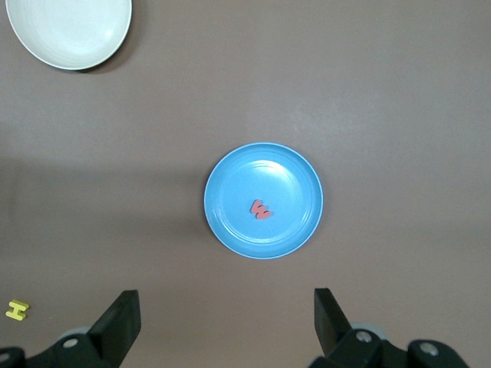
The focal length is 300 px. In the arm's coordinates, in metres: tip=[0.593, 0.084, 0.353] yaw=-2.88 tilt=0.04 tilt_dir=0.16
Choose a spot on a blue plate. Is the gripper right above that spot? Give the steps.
Blue plate: at (263, 192)
Going straight down, the gripper lands at: (247, 197)
Error right in the picture ≈ 0.027 m
Error up in the picture ≈ 0.009 m
Picture right, in the arm's axes = (cos(yaw), sin(yaw)) = (cos(-2.88), sin(-2.88)) = (-0.966, -0.259)
Picture up, in the arm's axes = (-sin(yaw), cos(yaw)) = (0.259, -0.966)
Move = error right × picture right + error up × picture up = 0.027 × (-0.966, -0.259) + 0.009 × (0.259, -0.966) = (-0.024, -0.016) m
New position = tip + move = (0.593, 0.084) + (-0.024, -0.016) = (0.569, 0.068) m
Length of the move = √((-0.024)² + (-0.016)²) = 0.029 m
Lined up (within 0.02 m)? 0.029 ≥ 0.02, so no
